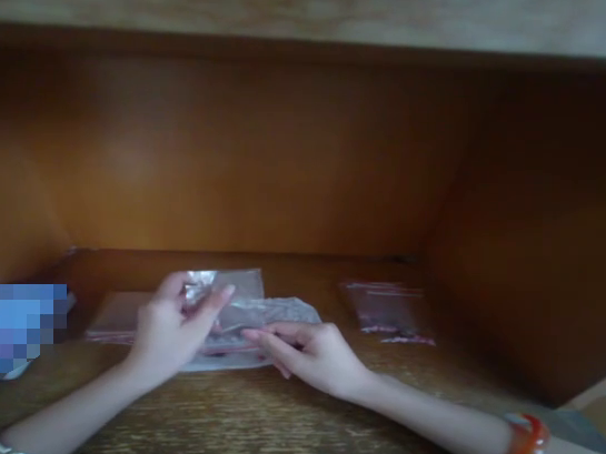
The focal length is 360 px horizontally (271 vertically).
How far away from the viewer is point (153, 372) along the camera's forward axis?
24.3cm

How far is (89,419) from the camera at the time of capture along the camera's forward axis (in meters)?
0.204

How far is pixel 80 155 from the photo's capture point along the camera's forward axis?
50.3 centimetres

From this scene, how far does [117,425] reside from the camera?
236mm

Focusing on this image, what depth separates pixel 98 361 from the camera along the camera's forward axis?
0.299 m

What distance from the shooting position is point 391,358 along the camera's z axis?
1.171 ft

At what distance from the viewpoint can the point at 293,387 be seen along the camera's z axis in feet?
0.986

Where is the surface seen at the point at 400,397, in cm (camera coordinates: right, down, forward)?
(7.8, 17.6, 25.5)

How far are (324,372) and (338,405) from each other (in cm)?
6.1

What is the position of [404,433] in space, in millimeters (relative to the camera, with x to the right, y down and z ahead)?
(88, 227, 263)

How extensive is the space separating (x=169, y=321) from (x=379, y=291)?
0.915 feet

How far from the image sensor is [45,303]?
0.344 meters

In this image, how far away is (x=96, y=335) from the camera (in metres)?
0.326

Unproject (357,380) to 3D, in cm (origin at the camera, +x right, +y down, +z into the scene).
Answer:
(4.6, 16.2, 26.1)

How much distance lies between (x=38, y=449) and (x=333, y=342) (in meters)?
0.232

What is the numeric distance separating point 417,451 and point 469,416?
5.9 cm

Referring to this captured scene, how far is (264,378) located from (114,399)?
13.8 centimetres
